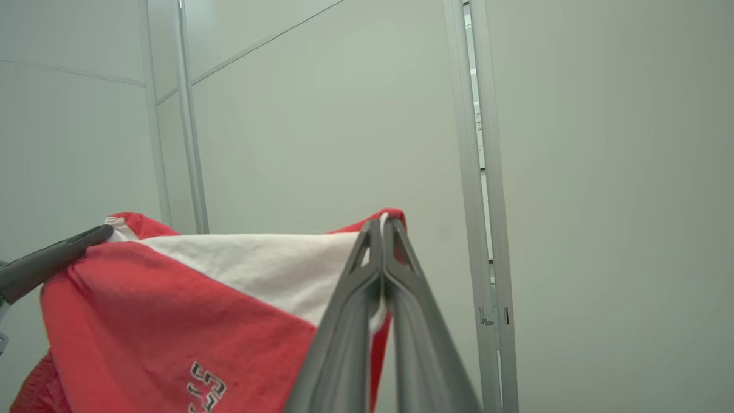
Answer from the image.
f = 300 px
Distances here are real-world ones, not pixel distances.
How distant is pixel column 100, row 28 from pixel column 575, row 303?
Roughly 161.1 centimeters in a straight line.
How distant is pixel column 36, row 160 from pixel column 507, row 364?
Roughly 133.7 centimeters in a straight line.
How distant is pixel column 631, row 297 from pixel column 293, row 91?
Roughly 79.3 centimeters in a straight line.
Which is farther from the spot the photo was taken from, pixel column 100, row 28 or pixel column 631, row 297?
The more distant is pixel column 100, row 28.
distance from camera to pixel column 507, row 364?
Maybe 53.3 centimeters.
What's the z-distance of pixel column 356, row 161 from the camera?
Somewhere near 67.0 centimeters.
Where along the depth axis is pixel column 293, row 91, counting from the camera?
Its depth is about 75.9 centimeters.
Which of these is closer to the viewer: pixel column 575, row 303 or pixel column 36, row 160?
Pixel column 575, row 303, it seems.
